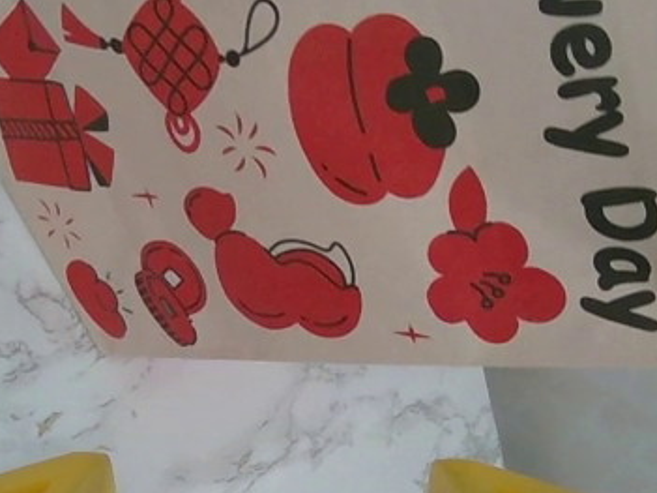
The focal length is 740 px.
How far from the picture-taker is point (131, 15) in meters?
0.24

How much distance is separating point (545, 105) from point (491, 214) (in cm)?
3.5

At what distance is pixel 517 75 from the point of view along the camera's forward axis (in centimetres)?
19.3

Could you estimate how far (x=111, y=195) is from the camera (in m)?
0.29

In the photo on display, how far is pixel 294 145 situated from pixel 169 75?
51 millimetres

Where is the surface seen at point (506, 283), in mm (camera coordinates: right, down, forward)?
(52, 11, 223)

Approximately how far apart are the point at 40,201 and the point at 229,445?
0.585 feet

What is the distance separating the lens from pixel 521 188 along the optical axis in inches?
8.13

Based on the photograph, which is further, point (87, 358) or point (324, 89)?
point (87, 358)

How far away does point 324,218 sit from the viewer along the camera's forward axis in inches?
9.61

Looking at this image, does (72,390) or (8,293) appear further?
(72,390)

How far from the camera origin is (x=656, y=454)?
671 millimetres

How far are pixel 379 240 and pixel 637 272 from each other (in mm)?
76

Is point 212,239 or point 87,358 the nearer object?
point 212,239

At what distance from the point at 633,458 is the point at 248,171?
0.57m

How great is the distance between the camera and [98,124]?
0.27 metres

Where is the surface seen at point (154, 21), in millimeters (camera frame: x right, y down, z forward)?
(-57, -73, 237)

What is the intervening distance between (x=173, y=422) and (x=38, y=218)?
13.0 centimetres

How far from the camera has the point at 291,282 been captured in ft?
0.87

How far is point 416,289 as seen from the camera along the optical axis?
9.48 inches

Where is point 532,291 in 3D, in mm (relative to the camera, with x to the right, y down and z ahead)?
(59, 13, 220)

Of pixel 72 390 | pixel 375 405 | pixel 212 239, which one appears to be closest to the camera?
pixel 212 239

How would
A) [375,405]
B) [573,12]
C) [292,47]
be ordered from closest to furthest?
[573,12], [292,47], [375,405]
